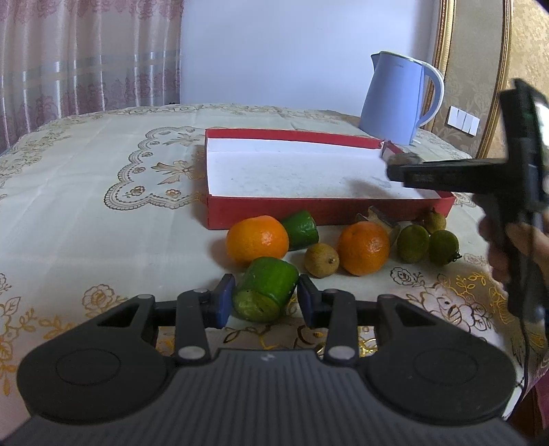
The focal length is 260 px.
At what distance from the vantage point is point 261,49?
1033mm

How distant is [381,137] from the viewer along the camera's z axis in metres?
0.567

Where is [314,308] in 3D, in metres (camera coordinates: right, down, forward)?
(0.019, 0.039, 0.101)

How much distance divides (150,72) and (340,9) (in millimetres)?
947

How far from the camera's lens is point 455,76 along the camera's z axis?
2.461 ft

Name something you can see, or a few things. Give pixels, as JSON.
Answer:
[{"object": "red box", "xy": [268, 210]}]

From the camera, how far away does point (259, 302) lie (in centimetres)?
12.8

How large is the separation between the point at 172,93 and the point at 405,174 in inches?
53.63

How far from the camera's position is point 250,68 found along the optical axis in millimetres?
1096

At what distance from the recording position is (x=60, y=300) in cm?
13.1

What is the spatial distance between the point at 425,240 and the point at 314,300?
0.158 meters

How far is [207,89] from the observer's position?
1.193m

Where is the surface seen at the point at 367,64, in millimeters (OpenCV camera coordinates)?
(458, -700, 958)

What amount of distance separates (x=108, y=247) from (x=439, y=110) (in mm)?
1220

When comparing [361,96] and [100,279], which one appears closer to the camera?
[100,279]

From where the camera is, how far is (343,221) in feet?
0.801

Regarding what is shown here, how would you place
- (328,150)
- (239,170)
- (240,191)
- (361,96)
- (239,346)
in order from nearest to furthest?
1. (239,346)
2. (240,191)
3. (239,170)
4. (328,150)
5. (361,96)

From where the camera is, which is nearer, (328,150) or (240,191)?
(240,191)
